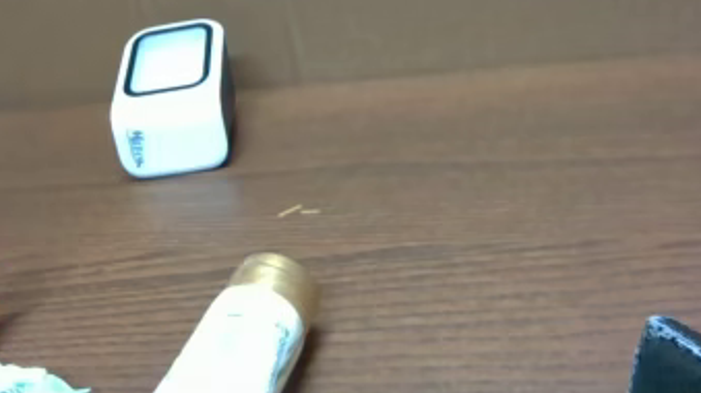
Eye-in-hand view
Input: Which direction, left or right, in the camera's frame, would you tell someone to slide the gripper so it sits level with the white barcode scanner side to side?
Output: Left
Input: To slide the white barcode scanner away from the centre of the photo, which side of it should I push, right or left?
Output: Right
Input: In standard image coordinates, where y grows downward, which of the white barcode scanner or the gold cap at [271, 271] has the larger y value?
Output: The gold cap
